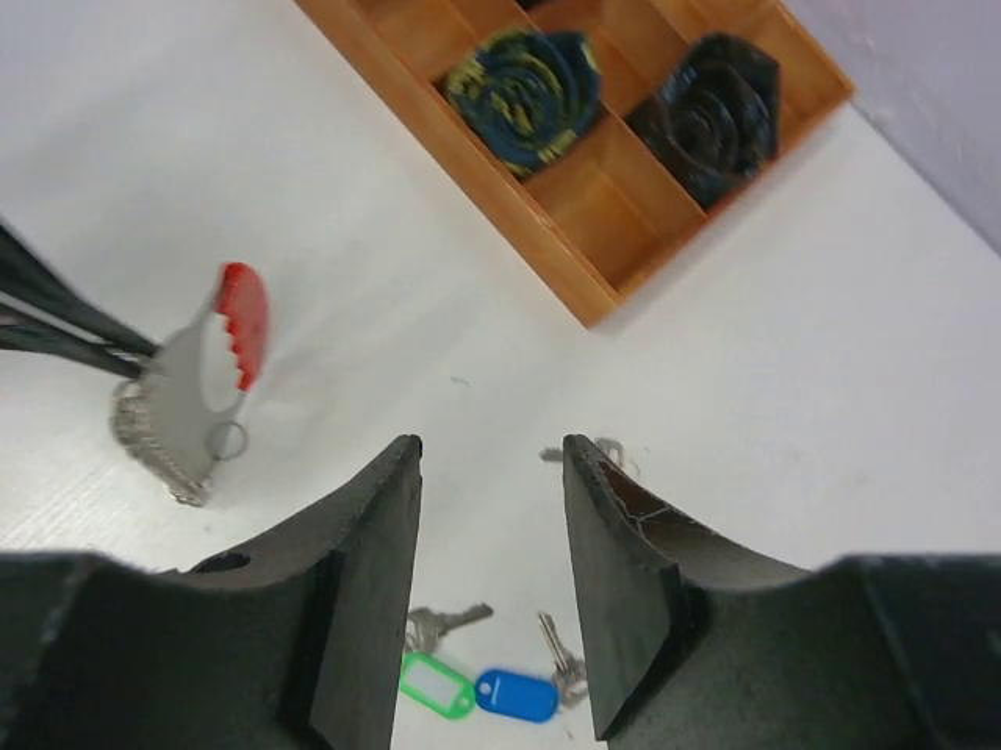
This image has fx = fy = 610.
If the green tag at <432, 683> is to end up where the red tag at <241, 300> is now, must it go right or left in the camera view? Left
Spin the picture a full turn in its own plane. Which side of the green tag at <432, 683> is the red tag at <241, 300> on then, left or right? Left
